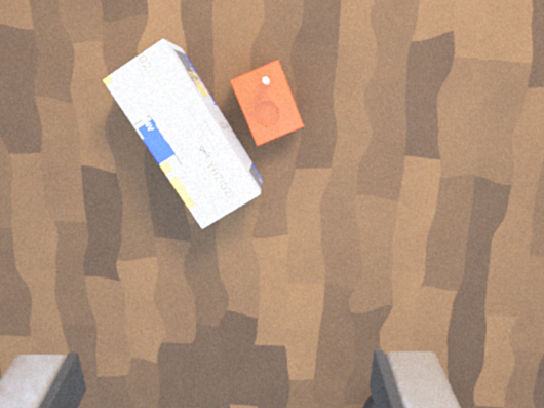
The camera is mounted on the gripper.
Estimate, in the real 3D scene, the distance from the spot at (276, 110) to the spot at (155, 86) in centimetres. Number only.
10.6
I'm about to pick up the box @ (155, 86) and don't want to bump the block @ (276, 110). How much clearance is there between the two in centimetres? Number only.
1.7
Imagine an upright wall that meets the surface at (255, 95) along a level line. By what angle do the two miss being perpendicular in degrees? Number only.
0
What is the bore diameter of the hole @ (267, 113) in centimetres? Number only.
2.3
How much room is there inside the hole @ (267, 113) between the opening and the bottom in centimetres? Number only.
0.4
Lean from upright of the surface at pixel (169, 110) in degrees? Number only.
90
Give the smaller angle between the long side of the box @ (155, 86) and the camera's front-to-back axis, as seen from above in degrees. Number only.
34
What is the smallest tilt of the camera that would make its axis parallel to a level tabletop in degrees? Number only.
77
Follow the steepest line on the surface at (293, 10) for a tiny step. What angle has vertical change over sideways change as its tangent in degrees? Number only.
0
